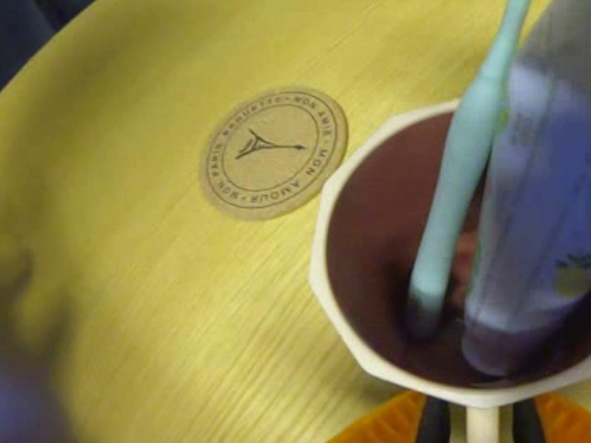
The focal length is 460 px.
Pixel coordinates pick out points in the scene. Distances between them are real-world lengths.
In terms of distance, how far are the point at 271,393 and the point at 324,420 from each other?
2.7cm

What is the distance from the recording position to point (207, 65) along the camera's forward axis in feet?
1.050

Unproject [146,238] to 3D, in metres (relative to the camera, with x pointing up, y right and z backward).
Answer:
(-0.012, -0.091, -0.260)

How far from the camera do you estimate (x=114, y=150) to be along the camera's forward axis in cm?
31.8

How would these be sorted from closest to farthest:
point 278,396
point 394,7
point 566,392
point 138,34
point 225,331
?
point 566,392 < point 278,396 < point 225,331 < point 394,7 < point 138,34

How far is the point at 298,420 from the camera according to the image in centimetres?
17.8

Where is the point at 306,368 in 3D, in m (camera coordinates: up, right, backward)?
(-0.071, 0.001, -0.186)

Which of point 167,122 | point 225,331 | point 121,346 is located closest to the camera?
point 225,331

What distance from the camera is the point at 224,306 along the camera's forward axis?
217 mm

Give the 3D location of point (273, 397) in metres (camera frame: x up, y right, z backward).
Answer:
(-0.087, -0.016, -0.187)

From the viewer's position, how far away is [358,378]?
17.5 cm

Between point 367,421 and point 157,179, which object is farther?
point 157,179

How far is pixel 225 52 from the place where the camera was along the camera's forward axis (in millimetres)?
321

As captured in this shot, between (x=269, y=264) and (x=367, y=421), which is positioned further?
(x=269, y=264)

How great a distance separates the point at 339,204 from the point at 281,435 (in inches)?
5.14

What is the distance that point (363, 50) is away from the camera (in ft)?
0.861

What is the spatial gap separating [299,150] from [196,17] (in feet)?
0.773

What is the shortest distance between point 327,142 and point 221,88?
109 millimetres

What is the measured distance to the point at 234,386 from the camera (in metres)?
0.197

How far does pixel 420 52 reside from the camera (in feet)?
0.799

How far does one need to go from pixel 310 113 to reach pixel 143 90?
6.72 inches

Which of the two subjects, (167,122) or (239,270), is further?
(167,122)
